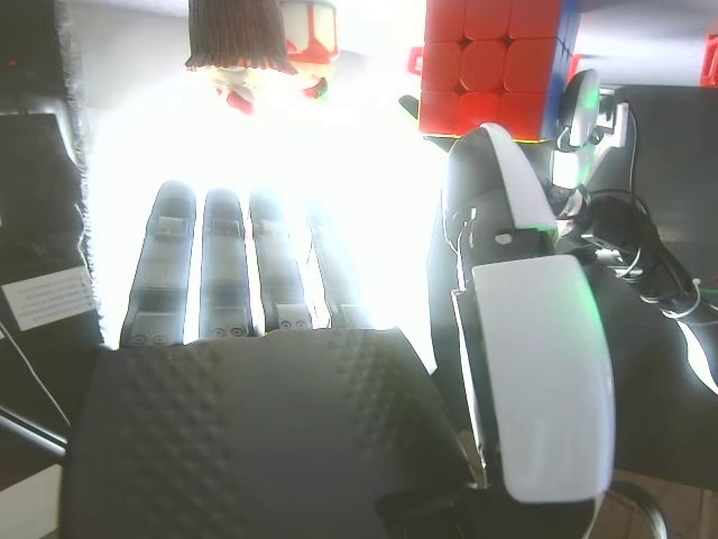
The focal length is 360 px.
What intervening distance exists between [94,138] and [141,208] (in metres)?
0.073

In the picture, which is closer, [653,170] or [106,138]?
[106,138]

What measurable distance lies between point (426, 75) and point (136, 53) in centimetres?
27.4

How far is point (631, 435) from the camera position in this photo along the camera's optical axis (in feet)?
3.117

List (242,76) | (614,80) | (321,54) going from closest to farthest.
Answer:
(242,76) < (321,54) < (614,80)

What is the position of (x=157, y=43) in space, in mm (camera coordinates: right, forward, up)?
(-197, 330, 237)

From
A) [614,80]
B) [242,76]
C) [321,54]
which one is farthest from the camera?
[614,80]

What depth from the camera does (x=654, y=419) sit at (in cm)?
90.6

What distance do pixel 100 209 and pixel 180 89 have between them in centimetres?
14.4

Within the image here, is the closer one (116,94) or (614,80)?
(116,94)

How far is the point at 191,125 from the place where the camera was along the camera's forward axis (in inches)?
14.60

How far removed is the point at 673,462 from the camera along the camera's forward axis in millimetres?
914

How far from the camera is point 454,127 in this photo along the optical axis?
0.259m

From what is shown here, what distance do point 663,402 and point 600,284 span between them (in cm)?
35.8

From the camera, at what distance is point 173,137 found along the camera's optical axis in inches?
14.22

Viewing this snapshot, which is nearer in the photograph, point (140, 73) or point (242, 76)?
point (242, 76)

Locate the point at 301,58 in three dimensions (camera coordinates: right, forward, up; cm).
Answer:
(-4.9, 28.7, 18.8)

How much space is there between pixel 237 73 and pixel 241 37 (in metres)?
0.019

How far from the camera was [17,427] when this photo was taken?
1.200 feet

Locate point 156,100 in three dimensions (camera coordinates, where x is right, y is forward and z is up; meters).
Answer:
(-0.202, 0.342, 0.186)

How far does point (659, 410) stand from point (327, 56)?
112.9 cm

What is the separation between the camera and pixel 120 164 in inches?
13.19

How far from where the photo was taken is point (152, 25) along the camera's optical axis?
323 mm
